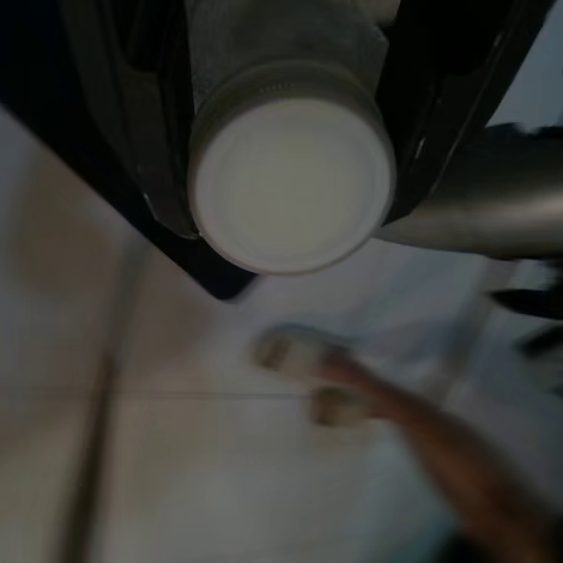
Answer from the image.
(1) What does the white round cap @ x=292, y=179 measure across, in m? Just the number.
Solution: 0.033
